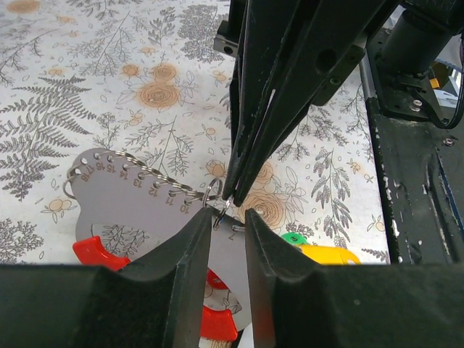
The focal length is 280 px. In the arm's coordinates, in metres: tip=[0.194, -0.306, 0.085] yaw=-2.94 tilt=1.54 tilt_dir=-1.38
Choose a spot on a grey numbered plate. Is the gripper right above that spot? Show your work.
Grey numbered plate: pixel (134, 215)
Going straight down, the gripper lands at: (225, 217)
Offset right in the image ~ -0.051 m
Offset up in the image ~ 0.004 m
Image right, in the arm's axes = (cos(yaw), sin(yaw)) = (cos(-2.94), sin(-2.94)) = (-0.980, -0.200)
Image up, in the arm's axes = (-sin(yaw), cos(yaw)) = (0.200, -0.980)
Move = offset right * image right + offset up * image up = -0.051 * (-0.980, -0.200) + 0.004 * (0.200, -0.980) = (0.051, 0.006) m
Target = tip + move = (0.194, -0.306) + (0.051, 0.006) = (0.245, -0.300) m
Distance to move = sqrt(0.051**2 + 0.006**2) = 0.051 m
Lined up (within 0.02 m)? 0.051 >= 0.02, so no
